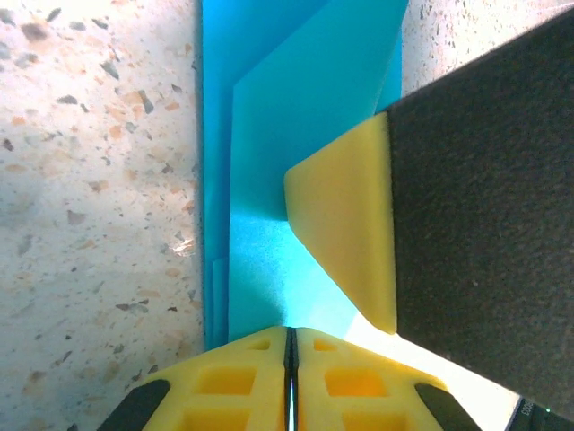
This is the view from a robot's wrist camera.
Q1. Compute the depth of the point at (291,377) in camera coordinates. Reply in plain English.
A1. From where the picture was taken, the point at (291,377) is about 3.1 inches away.

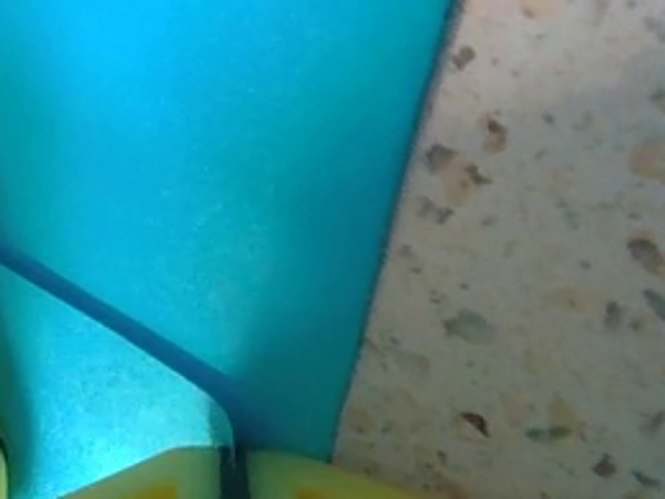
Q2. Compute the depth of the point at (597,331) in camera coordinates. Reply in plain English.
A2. From where the picture was taken, the point at (597,331) is about 2.9 inches away.

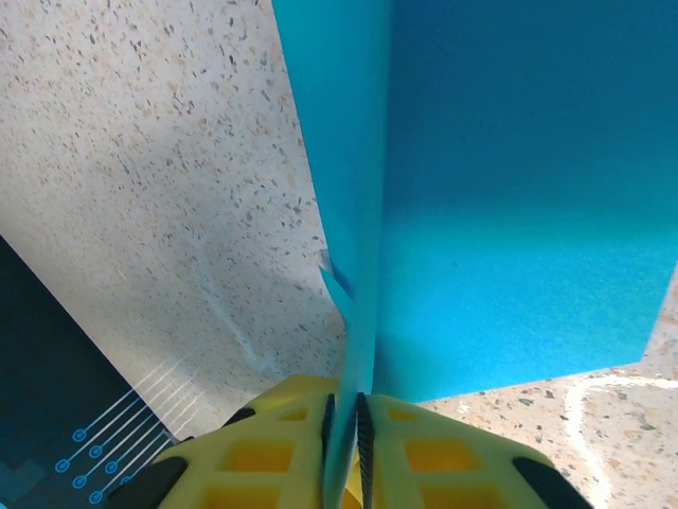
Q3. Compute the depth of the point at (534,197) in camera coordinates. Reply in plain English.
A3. From where the picture was taken, the point at (534,197) is about 3.5 inches away.

